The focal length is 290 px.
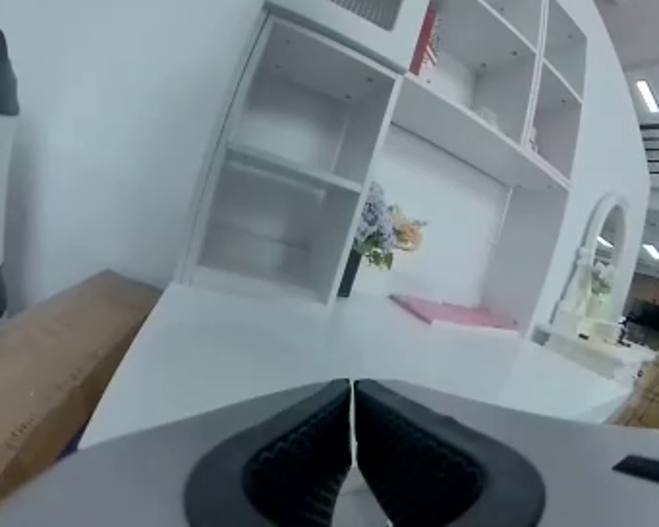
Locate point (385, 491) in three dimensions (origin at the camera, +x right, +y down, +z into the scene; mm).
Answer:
(18, 79, 87)

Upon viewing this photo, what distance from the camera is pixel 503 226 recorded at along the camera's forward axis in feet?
3.13

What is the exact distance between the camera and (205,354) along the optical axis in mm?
299

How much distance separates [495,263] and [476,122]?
1.865ft

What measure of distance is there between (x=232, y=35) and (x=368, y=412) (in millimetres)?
803

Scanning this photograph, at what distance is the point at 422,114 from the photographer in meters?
0.64

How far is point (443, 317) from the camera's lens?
2.456 feet

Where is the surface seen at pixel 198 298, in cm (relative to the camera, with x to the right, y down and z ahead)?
(-20.1, 5.5, 43.0)

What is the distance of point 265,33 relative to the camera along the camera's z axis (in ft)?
1.33

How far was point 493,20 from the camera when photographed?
21.28 inches

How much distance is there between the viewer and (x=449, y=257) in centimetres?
92.1

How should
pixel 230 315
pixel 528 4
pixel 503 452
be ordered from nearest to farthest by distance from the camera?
pixel 503 452 → pixel 230 315 → pixel 528 4

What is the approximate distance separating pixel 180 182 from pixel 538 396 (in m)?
0.84

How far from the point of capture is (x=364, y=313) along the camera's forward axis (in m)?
0.62

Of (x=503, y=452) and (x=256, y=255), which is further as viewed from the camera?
(x=256, y=255)

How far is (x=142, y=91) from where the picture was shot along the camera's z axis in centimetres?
54.9

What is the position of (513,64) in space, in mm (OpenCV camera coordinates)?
(546, -590, 663)

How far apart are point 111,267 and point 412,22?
0.86m

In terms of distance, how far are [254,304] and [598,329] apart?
66.06 inches

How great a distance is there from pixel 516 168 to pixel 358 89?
54.4 centimetres

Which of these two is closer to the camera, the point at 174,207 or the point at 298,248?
the point at 174,207

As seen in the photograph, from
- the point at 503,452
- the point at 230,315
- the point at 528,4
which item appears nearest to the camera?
the point at 503,452

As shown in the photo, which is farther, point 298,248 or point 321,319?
point 298,248
